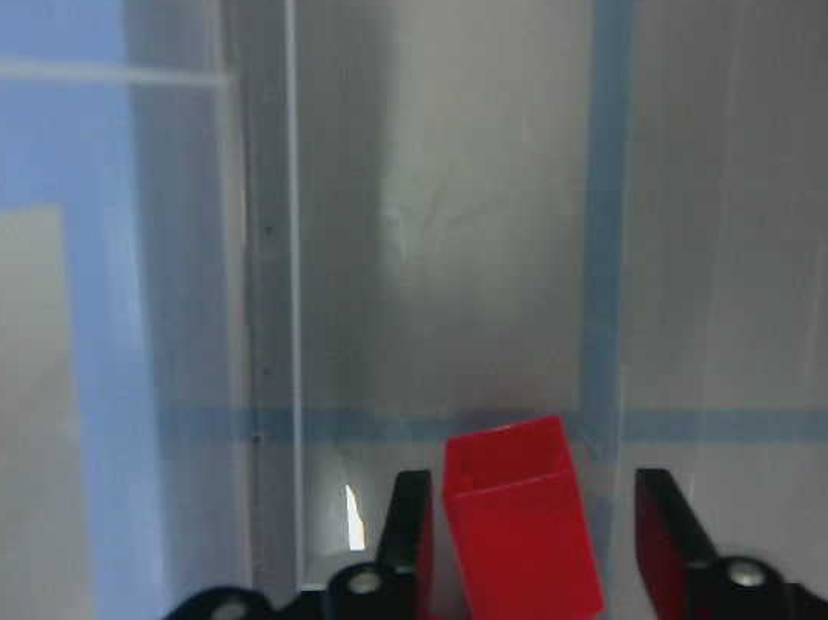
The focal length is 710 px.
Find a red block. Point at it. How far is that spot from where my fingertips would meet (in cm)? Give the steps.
Where the fingertips would meet: at (532, 509), depth ~ 16.0 cm
Red block: at (519, 519), depth ~ 16.3 cm
Forward = object depth - fingertip depth = 16.3 - 16.0 = 0.3 cm
Right of the fingertips ~ -0.3 cm
Down from the fingertips ~ 0.3 cm
Total distance = sqrt(forward**2 + right**2 + down**2) = sqrt(0.3**2 + (-0.3)**2 + 0.3**2) = 0.5 cm
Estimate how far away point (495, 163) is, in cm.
18.3
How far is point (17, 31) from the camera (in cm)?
17.3
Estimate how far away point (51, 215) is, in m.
0.181
